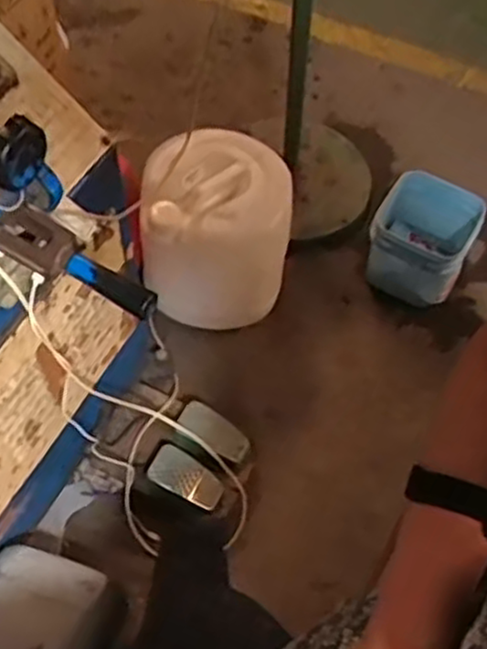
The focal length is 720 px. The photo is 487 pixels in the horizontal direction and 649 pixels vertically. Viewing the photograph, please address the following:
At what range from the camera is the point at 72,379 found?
43.31 inches

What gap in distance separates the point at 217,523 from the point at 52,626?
0.357 meters

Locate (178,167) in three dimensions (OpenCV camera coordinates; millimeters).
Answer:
(-126, -304, 1443)

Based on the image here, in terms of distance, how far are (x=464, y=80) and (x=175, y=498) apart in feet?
4.826

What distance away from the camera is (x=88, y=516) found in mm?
1373

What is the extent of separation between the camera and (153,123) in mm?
2016

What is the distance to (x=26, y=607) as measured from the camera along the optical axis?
109.5 centimetres

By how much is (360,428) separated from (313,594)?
0.429m

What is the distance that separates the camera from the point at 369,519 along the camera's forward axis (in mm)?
1399

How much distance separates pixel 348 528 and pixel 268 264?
1.810ft

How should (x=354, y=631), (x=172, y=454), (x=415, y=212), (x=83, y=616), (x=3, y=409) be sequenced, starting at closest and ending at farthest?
(x=354, y=631) < (x=3, y=409) < (x=83, y=616) < (x=172, y=454) < (x=415, y=212)

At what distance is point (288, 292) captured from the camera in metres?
1.594

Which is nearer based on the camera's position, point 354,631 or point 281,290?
point 354,631

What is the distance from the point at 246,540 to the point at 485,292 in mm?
860

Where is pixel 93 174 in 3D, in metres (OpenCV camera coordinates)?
(-0.204, -0.204, 1.013)

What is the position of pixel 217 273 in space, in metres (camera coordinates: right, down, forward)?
(-0.051, -0.100, 1.460)

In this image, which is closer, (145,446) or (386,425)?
(145,446)

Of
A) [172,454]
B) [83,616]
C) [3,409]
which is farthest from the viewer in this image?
[172,454]

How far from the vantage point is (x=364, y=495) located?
4.651ft

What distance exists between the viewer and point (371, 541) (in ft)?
4.525

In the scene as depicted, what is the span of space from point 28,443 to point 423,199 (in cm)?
109.7

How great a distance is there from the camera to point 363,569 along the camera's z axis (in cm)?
134.8

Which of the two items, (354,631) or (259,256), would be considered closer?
(354,631)
